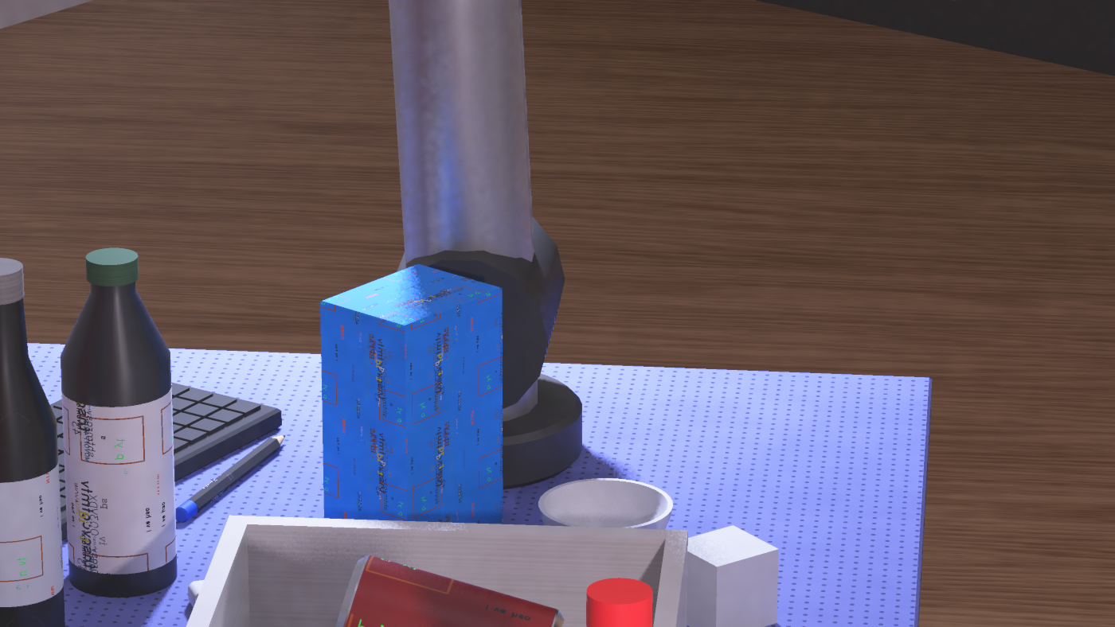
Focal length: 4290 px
A string stretched from the box at column 413, row 399 to point column 769, row 476 would measure 28 centimetres.
In terms of distance to the camera, between point column 30, row 315 and the bowl at column 606, row 504 the larger belongs to point column 30, row 315.
The distance from the camera to the pencil at column 228, row 479 is 266 centimetres.
The estimated distance from point column 307, row 469 to point column 698, row 384 is 29 centimetres.
Of point column 698, row 384 and point column 631, row 577, the shallower in depth is point column 631, row 577.
The bottle at column 118, row 438 has a depth from the camera of 247 centimetres.
The segment joining the bottle at column 118, row 438 and the bowl at column 606, row 504 has a length of 31 centimetres.
The range from the camera to the box at column 413, row 399 is 252 centimetres.
